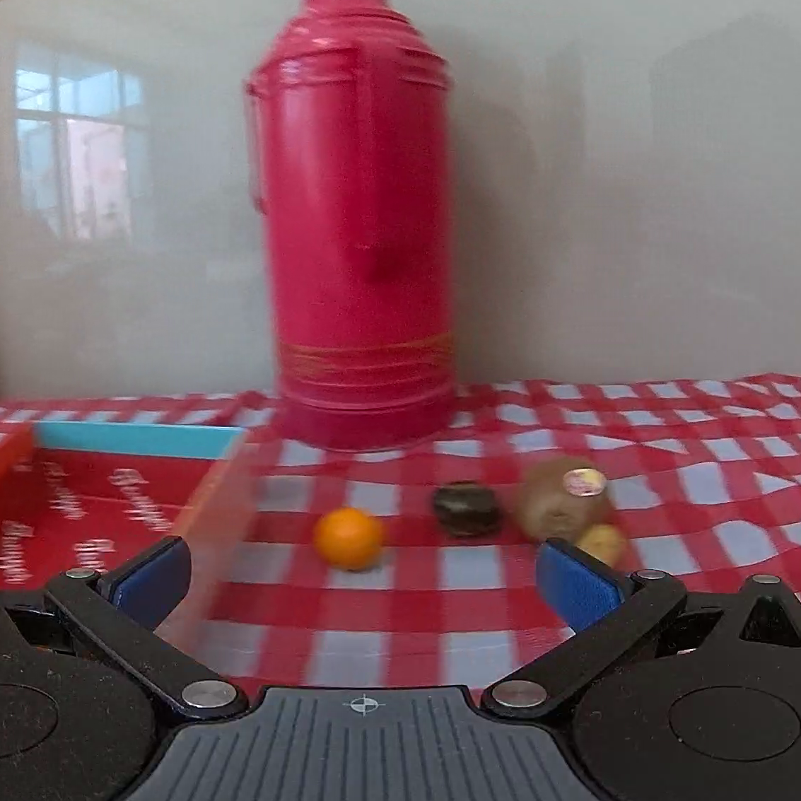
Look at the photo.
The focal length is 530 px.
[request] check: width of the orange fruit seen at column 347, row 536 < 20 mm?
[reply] no
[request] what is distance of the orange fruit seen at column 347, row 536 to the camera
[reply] That's 255 mm.
